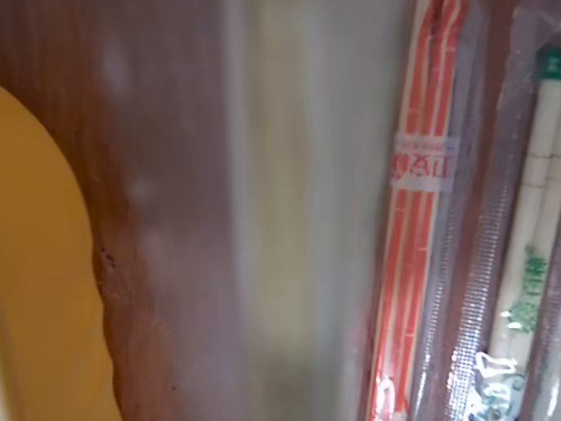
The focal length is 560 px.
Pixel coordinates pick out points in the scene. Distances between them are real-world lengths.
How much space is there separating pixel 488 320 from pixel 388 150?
47mm

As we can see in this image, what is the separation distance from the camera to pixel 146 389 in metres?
0.149

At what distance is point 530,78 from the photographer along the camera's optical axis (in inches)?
4.89

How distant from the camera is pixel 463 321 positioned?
13.7 centimetres

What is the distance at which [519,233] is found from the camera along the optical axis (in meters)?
0.130

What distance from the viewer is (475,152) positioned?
128 millimetres

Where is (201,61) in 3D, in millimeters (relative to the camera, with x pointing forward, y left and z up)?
(130, 17, 31)

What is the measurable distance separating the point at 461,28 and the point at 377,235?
4.6 centimetres

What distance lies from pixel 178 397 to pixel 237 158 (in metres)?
0.063

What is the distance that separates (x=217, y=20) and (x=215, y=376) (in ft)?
0.269

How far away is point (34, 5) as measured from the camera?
0.131 meters

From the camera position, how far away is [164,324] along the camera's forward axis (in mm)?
145

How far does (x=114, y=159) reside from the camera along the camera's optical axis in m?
0.136

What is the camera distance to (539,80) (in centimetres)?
12.4

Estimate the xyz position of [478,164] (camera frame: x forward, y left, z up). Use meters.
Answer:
(0.129, -0.046, 0.010)

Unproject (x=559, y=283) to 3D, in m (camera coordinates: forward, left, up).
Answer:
(0.132, -0.069, -0.017)
